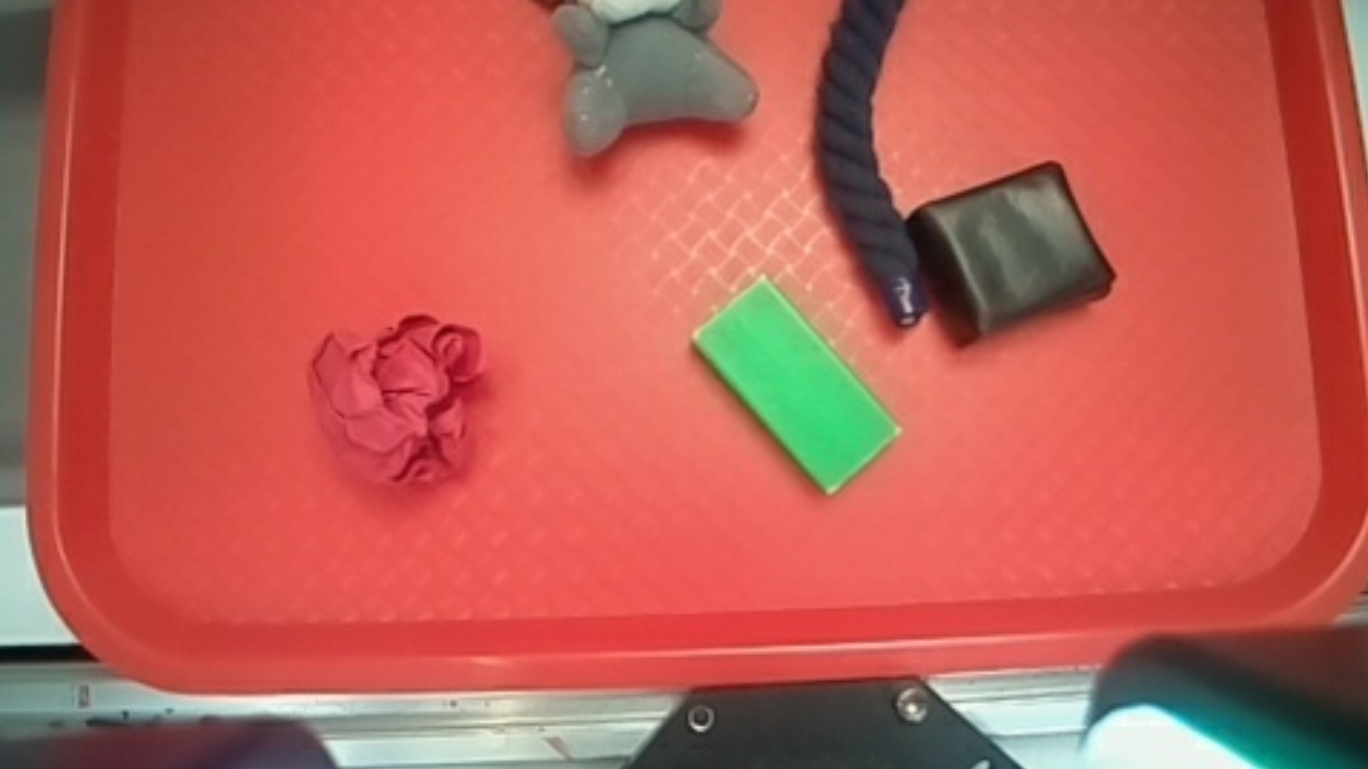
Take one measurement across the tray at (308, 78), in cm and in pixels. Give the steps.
Actual size ≈ 41.4 cm
Edges: (45, 229), (1363, 178)
Size in pixels = √((1363 - 45)² + (229 - 178)²) = 1319 px
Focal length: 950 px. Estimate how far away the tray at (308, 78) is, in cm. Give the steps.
Distance = focal length × actual size / size in pixels = 950 × 41.4 / 1319 = 29.8 cm
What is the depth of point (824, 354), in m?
0.286
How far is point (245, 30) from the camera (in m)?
0.297
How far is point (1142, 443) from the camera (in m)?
0.296
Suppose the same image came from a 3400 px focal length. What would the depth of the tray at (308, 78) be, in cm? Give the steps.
Distance = focal length × actual size / size in pixels = 3400 × 41.4 / 1319 = 106.7 cm
